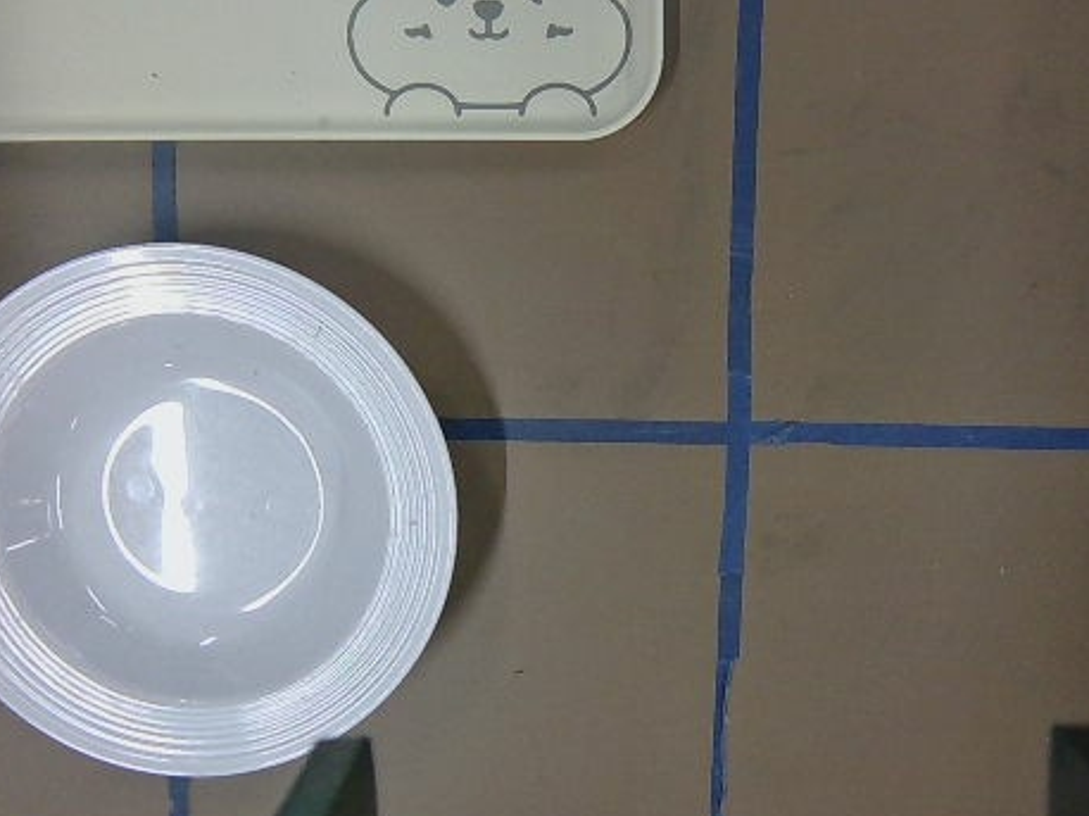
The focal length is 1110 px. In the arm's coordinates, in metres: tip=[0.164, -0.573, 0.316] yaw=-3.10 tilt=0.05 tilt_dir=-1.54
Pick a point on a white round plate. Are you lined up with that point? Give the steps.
White round plate: pixel (181, 481)
Going straight down, the gripper lands at: (653, 446)
Gap right in the picture: about -0.202 m
Gap up in the picture: about -0.011 m
Picture right, in the arm's axes = (cos(yaw), sin(yaw)) = (cos(-3.10), sin(-3.10)) = (-0.999, -0.042)
Picture up, in the arm's axes = (-sin(yaw), cos(yaw)) = (0.042, -0.999)
Move = gap right * picture right + gap up * picture up = -0.202 * (-0.999, -0.042) + (-0.011) * (0.042, -0.999) = (0.201, 0.019) m
Target = tip + move = (0.164, -0.573) + (0.201, 0.019) = (0.365, -0.554) m
Distance to move = sqrt(0.201^2 + 0.019^2) = 0.202 m
Lined up (within 0.02 m)? 0.202 >= 0.02, so no
